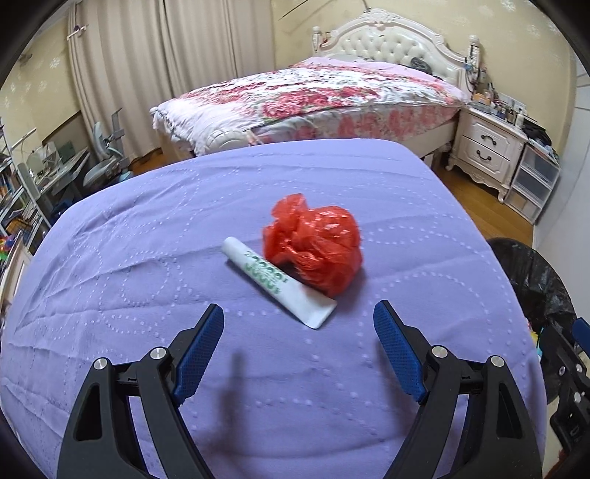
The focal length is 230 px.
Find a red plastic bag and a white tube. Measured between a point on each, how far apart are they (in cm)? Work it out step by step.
Red plastic bag: pixel (320, 240), depth: about 13.0 cm
White tube: pixel (308, 305), depth: about 13.7 cm
Difference across the image: about 4.0 cm
Depth difference = 13.7 - 13.0 = 0.7 cm
Straight-line distance = sqrt(difference across the image^2 + depth difference^2) = sqrt(4.0^2 + 0.7^2) = 4.1 cm
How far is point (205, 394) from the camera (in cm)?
10.7
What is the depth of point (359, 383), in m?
0.11
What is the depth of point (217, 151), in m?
0.38
